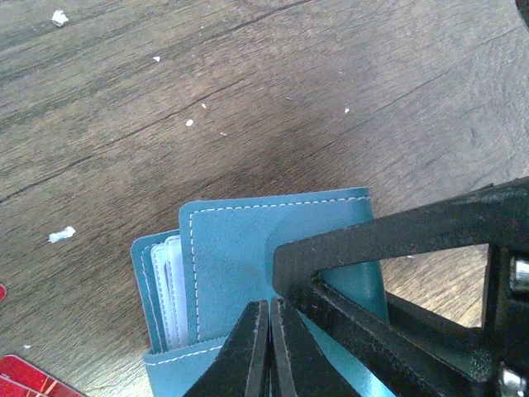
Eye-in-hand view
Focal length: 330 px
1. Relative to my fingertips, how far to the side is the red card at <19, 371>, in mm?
Left by 84mm
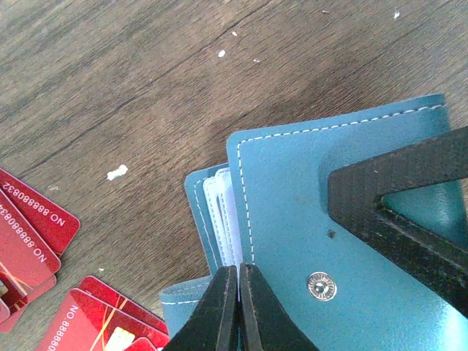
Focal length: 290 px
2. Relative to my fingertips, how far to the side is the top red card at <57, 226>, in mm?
Left by 70mm
